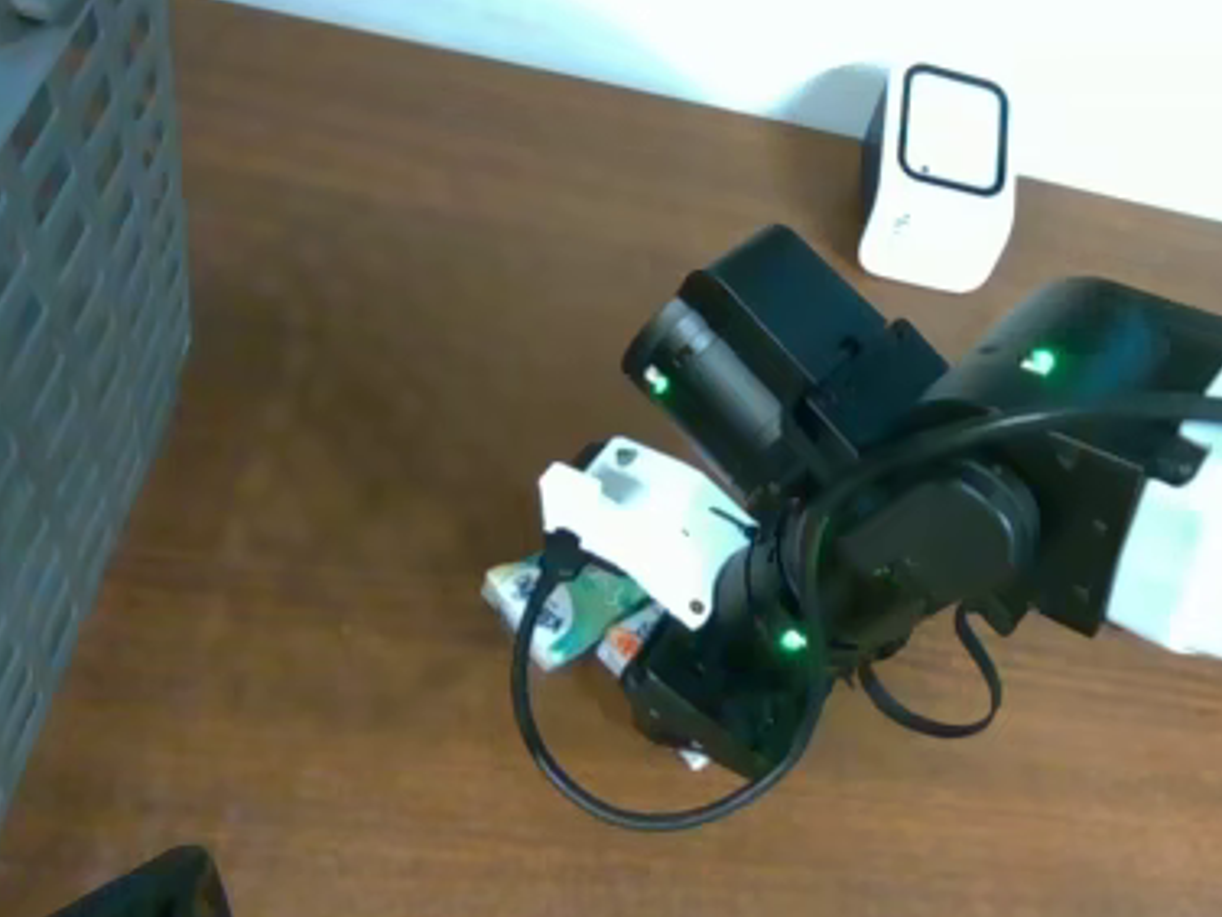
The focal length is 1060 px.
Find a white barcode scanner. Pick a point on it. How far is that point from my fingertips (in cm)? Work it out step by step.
Where the fingertips would meet: pixel (747, 899), depth ≈ 9.5 cm
White barcode scanner: pixel (937, 147), depth ≈ 65.8 cm
Ahead = object depth - fingertip depth = 65.8 - 9.5 = 56.3 cm
Right of the fingertips ≈ 11.3 cm
Down from the fingertips ≈ -26.9 cm
Straight-line distance = sqrt(ahead^2 + right^2 + down^2) = sqrt(56.3^2 + 11.3^2 + (-26.9)^2) = 63.4 cm
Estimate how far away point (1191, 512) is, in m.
0.238
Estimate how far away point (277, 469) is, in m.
0.512
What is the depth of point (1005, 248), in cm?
73.9
